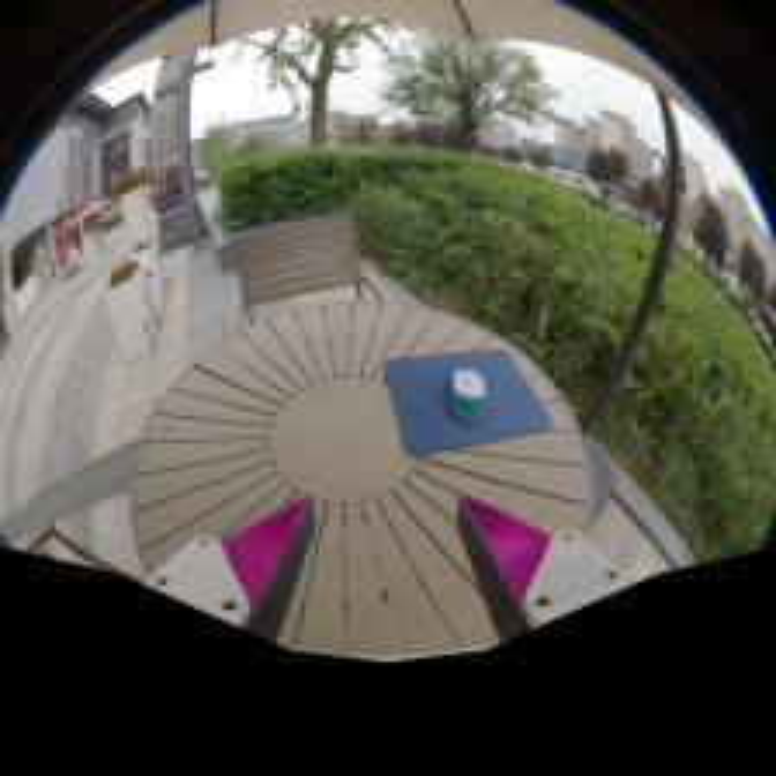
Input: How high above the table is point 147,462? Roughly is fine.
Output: 0 millimetres.
